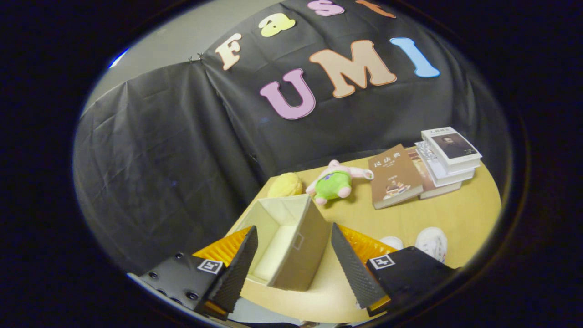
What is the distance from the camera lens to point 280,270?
7.58 inches

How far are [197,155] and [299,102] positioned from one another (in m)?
0.700

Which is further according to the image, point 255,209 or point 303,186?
point 303,186

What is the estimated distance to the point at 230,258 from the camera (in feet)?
0.260

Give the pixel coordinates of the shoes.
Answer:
(430, 241)

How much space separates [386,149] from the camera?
2.336 feet

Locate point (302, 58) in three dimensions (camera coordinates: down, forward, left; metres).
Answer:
(-0.698, 0.595, -0.037)

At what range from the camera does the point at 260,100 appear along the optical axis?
83.4cm

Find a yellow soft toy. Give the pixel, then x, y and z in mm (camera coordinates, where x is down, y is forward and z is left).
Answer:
(284, 185), at (73, 617, 44)

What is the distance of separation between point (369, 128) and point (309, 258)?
0.734 meters

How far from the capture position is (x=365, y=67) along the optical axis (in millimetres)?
502

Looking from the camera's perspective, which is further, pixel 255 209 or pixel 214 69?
pixel 214 69

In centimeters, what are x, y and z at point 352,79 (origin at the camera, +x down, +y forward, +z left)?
(-52.3, 57.8, -28.6)

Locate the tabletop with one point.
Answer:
[455,214]

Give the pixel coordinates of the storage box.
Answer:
(291,237)

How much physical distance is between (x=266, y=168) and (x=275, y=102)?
520 millimetres

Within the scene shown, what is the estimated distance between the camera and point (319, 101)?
0.721 metres

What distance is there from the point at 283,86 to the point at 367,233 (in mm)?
894

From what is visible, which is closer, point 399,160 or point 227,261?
point 227,261

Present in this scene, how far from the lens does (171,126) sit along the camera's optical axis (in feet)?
2.048

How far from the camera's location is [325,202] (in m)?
0.498
